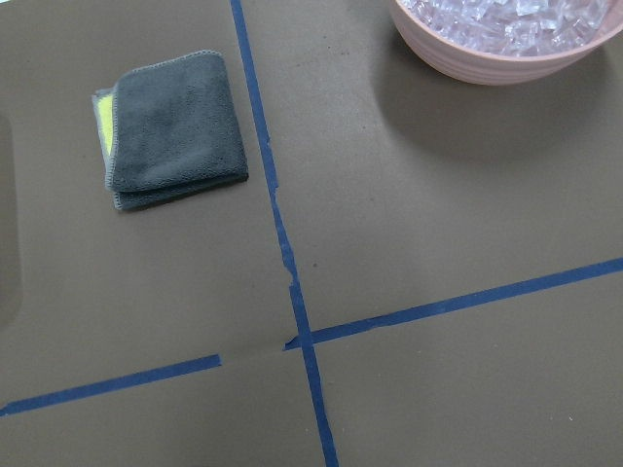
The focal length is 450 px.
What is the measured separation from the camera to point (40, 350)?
38.2cm

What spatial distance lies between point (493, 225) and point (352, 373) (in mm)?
167

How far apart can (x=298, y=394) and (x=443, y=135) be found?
0.250m

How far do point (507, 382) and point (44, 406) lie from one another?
374mm

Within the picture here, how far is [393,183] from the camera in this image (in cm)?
38.7

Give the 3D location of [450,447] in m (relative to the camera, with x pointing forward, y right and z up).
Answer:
(0.339, 0.104, -0.162)

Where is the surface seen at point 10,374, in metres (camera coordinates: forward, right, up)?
(0.380, -0.257, -0.121)

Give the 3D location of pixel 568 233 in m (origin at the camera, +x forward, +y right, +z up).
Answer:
(0.366, 0.208, -0.001)

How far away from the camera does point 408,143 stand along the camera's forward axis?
0.394 metres

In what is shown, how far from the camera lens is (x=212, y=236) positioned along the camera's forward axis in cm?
39.1

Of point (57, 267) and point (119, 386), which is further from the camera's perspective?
point (57, 267)

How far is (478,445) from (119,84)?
1.429ft

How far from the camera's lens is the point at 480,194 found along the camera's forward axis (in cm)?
37.8

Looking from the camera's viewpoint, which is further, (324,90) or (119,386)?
(324,90)

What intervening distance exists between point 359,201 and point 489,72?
140mm

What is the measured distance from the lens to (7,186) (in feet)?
1.375

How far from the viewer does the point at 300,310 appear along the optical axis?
1.216 feet

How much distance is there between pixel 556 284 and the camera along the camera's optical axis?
358 millimetres

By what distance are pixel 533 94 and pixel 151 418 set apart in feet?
1.388

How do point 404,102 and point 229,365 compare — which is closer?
point 229,365

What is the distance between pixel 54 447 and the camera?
0.364 metres
